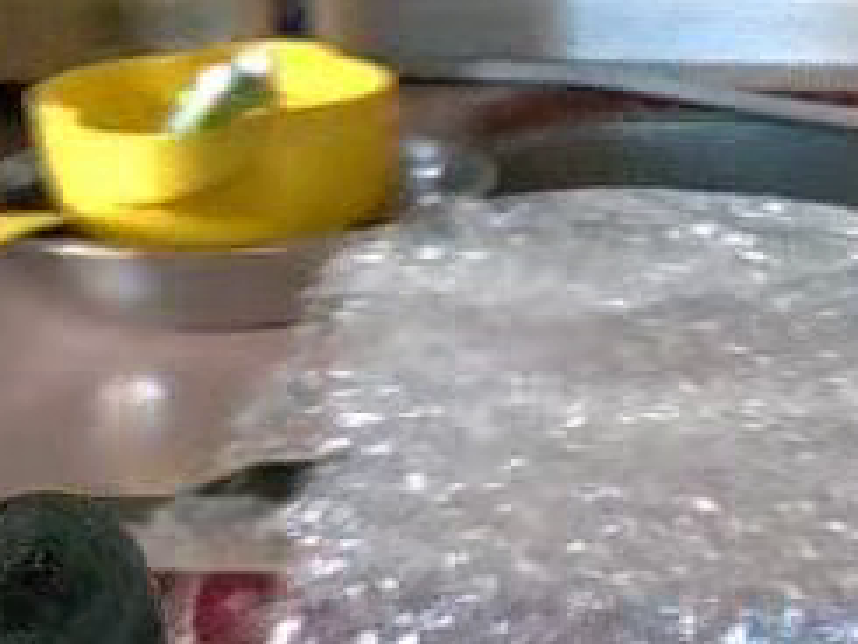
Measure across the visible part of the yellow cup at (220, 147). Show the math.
Real size ~ 10.5 cm
Opposite edges: (45, 171), (396, 124)
Apparent size = sqrt((396 - 45)**2 + (171 - 124)**2) = 354 px
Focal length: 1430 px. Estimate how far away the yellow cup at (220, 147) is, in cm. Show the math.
Distance = focal length * real size / apparent size = 1430 * 10.5 / 354 = 42.4 cm
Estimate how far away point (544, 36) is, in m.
0.764
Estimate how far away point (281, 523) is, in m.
0.292
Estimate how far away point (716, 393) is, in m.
0.310
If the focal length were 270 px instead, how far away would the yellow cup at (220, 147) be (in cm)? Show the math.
Distance = focal length * real size / apparent size = 270 * 10.5 / 354 = 8.0 cm
